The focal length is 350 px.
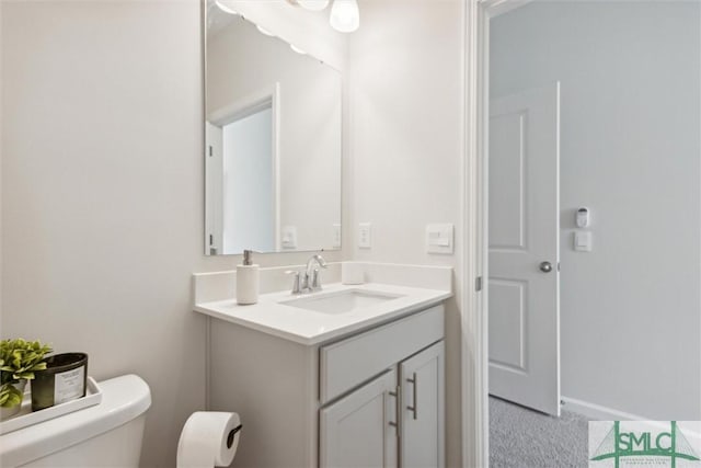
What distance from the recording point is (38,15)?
867mm

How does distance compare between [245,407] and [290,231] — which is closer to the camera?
[245,407]

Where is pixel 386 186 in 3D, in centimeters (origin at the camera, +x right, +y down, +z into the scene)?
(16, -21, 159)

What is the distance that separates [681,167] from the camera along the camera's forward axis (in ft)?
5.74

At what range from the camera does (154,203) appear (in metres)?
1.06

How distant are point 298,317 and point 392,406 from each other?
0.41 m

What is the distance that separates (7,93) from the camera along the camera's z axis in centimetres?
82

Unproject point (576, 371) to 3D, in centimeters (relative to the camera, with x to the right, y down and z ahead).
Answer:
(135, 82, 207)

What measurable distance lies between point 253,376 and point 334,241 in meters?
0.77

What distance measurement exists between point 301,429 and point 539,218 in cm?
176

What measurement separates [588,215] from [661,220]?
12.3 inches

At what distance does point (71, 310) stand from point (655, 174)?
8.36ft

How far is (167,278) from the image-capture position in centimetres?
108

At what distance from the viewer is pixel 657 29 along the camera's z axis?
1.82 m

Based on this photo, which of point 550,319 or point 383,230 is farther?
point 550,319

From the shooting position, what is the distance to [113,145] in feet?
3.21

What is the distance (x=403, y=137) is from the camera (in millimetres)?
1524

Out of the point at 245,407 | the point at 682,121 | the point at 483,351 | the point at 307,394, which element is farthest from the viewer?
the point at 682,121

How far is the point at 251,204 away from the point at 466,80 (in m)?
0.95

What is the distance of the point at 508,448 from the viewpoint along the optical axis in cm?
169

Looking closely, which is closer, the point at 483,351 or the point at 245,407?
the point at 245,407

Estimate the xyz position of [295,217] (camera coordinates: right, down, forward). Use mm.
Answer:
(-237, -70, 1490)

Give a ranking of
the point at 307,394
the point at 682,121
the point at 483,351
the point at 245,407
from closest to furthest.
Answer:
the point at 307,394
the point at 245,407
the point at 483,351
the point at 682,121
